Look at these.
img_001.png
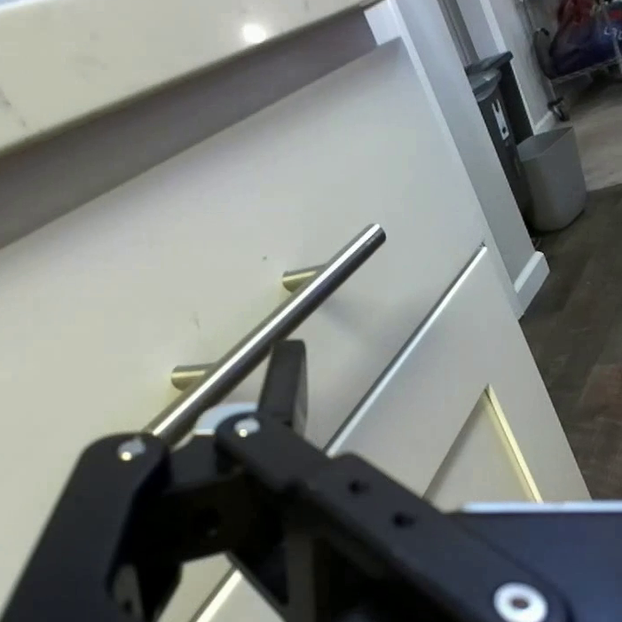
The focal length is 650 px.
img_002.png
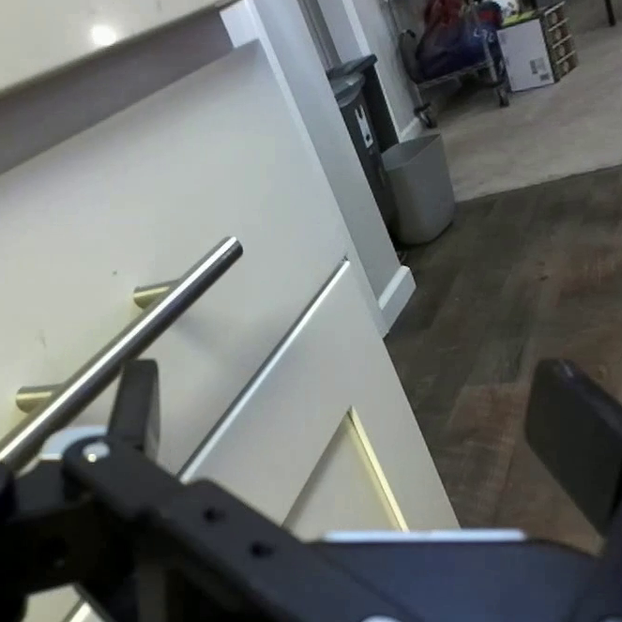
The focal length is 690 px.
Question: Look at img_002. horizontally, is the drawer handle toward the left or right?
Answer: left

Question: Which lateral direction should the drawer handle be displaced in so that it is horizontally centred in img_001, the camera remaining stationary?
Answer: right

